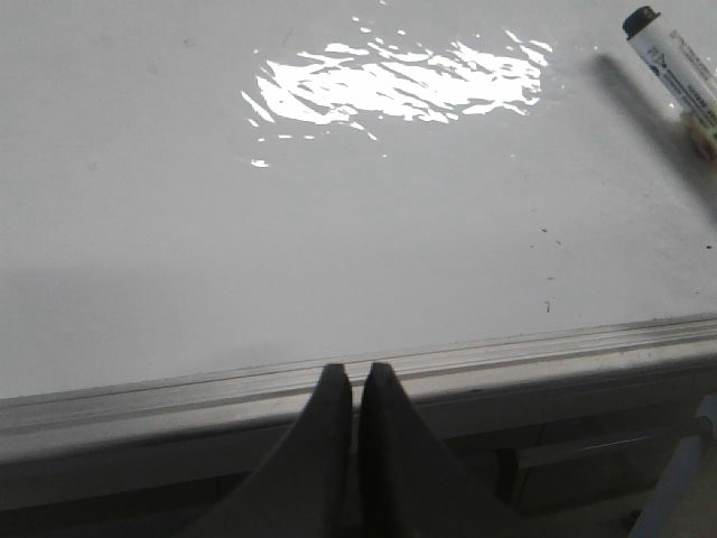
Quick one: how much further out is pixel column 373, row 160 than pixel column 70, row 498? The gap is 45 mm.
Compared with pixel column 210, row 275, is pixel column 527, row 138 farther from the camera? yes
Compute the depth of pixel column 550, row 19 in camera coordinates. Depth: 251 mm.
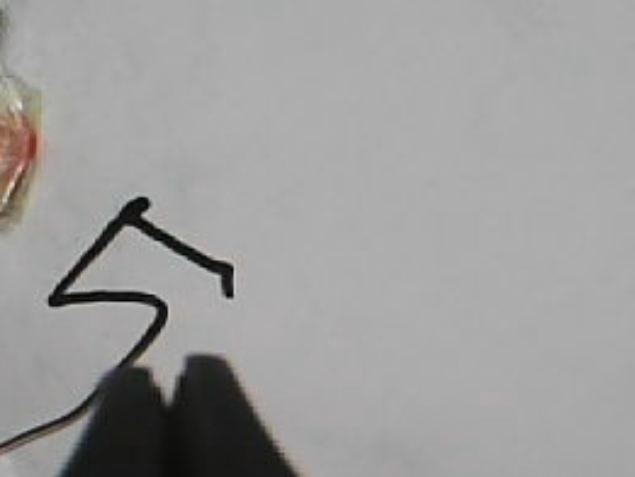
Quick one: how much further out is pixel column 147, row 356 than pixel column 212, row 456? The gap is 242 mm.
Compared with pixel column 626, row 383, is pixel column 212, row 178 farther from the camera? yes
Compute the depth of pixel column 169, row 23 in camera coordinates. Depth: 384 mm.
